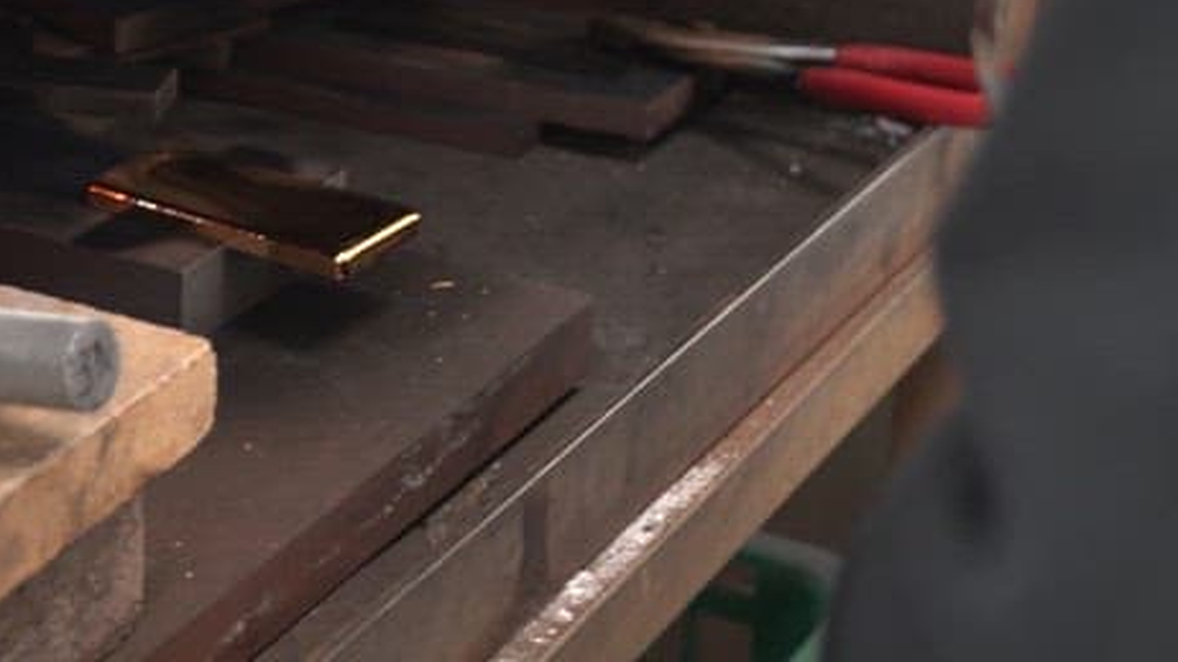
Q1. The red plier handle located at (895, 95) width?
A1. 2.1 centimetres

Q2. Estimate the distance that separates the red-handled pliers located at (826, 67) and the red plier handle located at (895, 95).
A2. 5.7 centimetres

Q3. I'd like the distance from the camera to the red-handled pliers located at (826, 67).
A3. 218.3 centimetres

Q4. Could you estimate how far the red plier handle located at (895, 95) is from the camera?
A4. 213.9 centimetres

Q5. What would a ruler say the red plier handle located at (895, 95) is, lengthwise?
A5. 10.7 centimetres

